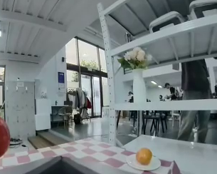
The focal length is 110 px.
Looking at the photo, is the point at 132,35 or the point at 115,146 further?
the point at 132,35

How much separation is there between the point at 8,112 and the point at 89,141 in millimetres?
2811

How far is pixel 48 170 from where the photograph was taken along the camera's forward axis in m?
0.062

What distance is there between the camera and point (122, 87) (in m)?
6.606

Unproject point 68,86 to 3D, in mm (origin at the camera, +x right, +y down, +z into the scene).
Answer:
(-1593, -75, 4228)

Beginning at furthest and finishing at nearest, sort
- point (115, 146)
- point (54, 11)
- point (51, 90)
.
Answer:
point (51, 90)
point (54, 11)
point (115, 146)

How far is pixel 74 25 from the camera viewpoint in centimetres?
212.2

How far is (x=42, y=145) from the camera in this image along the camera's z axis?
1.851m

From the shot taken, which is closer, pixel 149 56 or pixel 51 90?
pixel 149 56

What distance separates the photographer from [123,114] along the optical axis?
17.831ft

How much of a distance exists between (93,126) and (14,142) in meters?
2.539

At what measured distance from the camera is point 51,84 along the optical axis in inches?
135.67

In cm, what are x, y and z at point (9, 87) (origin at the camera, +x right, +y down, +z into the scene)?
(-261.2, -9.8, 211.3)

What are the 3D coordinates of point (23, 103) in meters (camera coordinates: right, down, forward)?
(-2.329, 0.414, 2.360)

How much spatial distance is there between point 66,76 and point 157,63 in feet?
11.459

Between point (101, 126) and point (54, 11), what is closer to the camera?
point (54, 11)

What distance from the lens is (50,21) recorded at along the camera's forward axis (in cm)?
193.5

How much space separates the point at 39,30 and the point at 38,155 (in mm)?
2710

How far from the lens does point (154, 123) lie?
302.3cm

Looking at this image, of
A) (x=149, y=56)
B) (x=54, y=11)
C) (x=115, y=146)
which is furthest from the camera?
(x=54, y=11)

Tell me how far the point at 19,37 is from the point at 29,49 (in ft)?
2.198

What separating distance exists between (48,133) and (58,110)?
3.194 feet

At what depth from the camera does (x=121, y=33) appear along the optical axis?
243.11 inches
